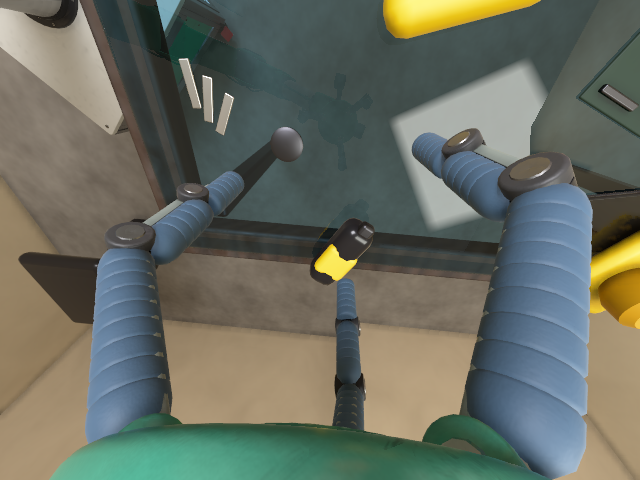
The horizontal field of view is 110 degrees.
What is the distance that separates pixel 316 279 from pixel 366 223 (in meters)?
0.128

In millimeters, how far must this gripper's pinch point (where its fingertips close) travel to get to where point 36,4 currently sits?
916

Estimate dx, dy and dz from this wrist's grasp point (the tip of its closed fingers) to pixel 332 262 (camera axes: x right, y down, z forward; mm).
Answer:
(11, 54, 187)

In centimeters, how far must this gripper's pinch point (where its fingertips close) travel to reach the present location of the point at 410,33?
19.6

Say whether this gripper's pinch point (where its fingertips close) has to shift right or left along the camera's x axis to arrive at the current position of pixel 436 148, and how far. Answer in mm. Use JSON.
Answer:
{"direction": "right", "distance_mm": 46}

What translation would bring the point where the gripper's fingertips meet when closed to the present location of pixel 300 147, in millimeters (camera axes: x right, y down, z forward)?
(-35, -104, 136)

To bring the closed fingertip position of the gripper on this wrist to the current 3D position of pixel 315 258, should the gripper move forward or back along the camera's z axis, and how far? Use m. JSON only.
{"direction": "forward", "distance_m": 0.219}

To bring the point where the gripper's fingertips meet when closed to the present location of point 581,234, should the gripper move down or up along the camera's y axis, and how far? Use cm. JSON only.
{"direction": "down", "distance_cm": 1.8}

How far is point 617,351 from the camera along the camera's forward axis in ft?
3.911

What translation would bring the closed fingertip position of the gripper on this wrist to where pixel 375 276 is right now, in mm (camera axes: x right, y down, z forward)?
(345, 252, 1277)

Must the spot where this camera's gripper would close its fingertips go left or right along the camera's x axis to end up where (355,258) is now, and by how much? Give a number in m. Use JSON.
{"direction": "right", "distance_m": 0.046}

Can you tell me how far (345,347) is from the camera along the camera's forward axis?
5.90 inches

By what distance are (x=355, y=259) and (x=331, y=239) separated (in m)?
0.049

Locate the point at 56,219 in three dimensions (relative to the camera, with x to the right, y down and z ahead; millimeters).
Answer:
(-1594, -124, 1368)

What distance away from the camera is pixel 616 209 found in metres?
0.314

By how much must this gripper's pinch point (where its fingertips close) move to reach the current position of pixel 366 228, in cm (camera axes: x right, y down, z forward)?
(5.6, 0.3, 15.1)

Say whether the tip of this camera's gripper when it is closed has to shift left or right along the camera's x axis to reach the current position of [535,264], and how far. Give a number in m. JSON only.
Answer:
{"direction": "right", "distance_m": 0.036}

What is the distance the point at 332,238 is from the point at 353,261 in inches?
1.92

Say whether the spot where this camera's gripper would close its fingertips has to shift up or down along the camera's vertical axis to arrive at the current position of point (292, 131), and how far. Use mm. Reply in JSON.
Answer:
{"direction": "up", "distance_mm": 121}

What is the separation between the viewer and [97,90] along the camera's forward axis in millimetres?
677
